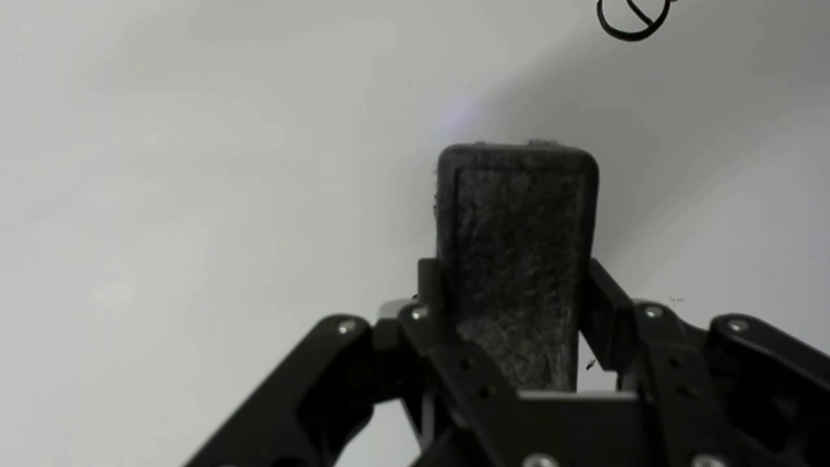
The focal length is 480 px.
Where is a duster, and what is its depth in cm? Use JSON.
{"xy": [518, 247], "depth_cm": 14.7}
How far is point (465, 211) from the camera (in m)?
0.14
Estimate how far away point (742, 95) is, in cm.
24.9
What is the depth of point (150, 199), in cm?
24.3
